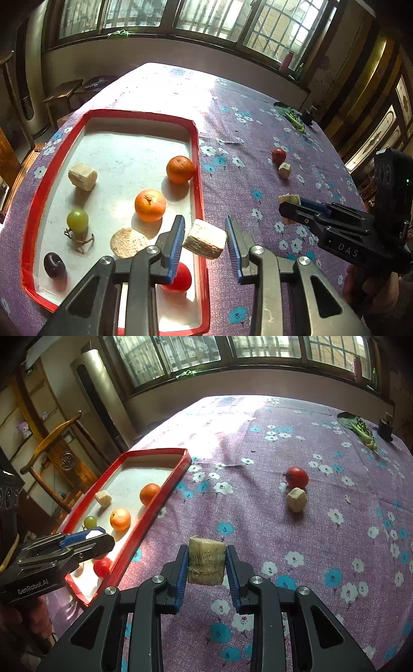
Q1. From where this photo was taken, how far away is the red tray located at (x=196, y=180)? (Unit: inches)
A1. 7.8 inches

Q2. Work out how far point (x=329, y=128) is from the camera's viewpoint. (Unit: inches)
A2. 43.4 inches

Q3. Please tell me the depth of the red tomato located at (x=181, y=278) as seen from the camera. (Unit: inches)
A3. 4.7 inches

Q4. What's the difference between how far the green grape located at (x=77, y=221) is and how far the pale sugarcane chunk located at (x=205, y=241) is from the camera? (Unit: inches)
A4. 0.9 inches

